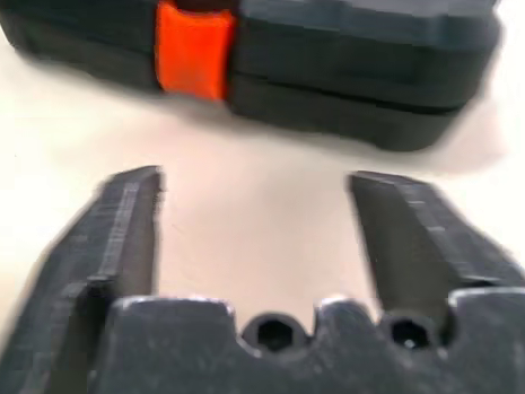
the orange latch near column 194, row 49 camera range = 0.182 metres
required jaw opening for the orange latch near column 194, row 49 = 0.031 metres
